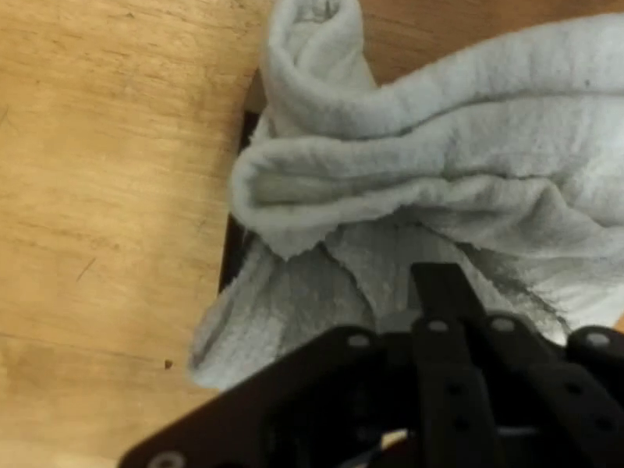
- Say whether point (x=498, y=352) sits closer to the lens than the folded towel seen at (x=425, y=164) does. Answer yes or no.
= yes
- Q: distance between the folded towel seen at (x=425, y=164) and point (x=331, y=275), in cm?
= 4.8
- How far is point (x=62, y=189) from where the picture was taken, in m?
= 0.311
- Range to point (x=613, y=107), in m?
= 0.151
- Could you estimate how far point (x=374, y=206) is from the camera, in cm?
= 16.4
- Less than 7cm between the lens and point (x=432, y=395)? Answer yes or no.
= no
